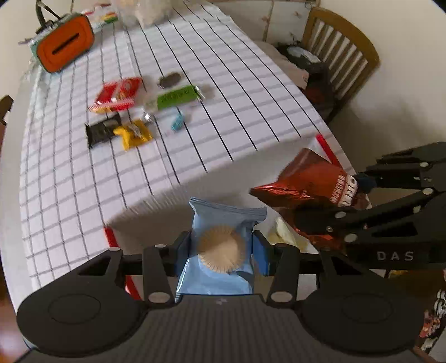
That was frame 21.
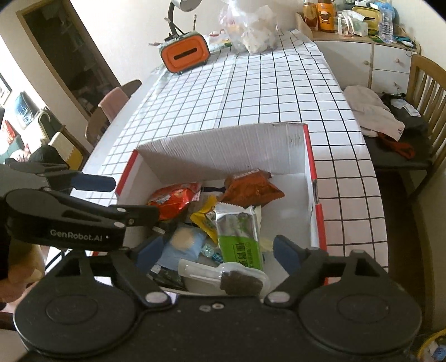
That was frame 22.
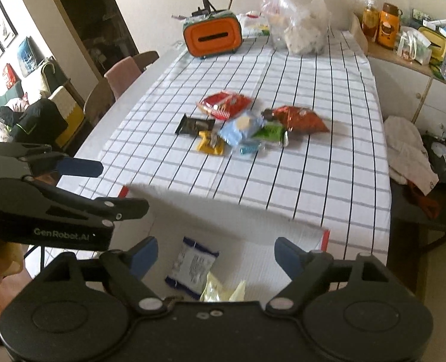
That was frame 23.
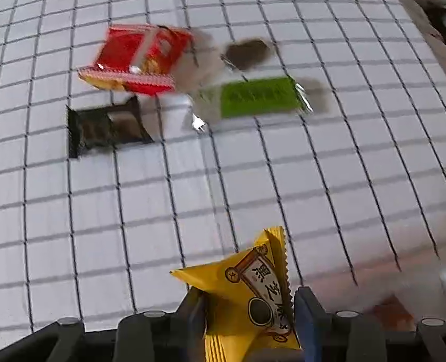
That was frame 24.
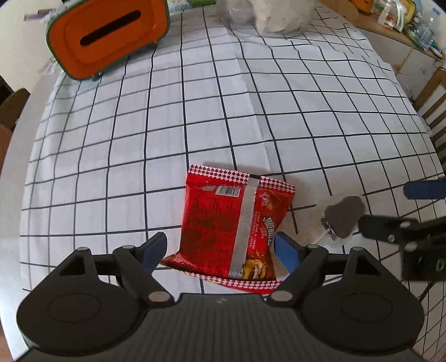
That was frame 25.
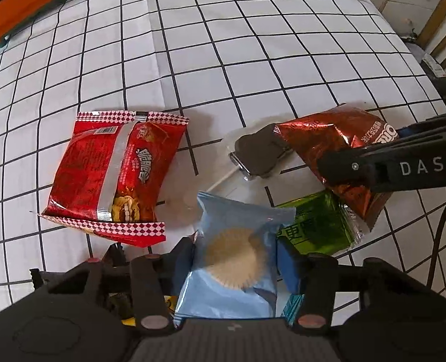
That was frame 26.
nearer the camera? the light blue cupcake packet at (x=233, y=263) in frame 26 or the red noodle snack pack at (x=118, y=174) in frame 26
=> light blue cupcake packet
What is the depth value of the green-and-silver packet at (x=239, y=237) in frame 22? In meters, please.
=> 0.236
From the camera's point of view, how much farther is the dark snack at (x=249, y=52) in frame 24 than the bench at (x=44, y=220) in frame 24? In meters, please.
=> 0.088
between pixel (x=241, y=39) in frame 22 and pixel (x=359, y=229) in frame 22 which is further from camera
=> pixel (x=241, y=39) in frame 22
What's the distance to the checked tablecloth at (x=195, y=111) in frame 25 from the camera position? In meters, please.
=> 0.239
